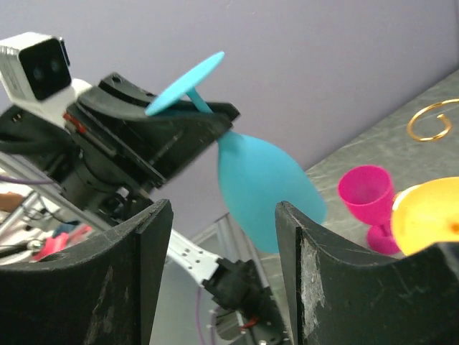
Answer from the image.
Checking alignment with the yellow bowl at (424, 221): does the arm go left or right?
Right
Please estimate how far the yellow bowl lies ahead of the gripper tips along its pointing axis.
About 1.4 centimetres
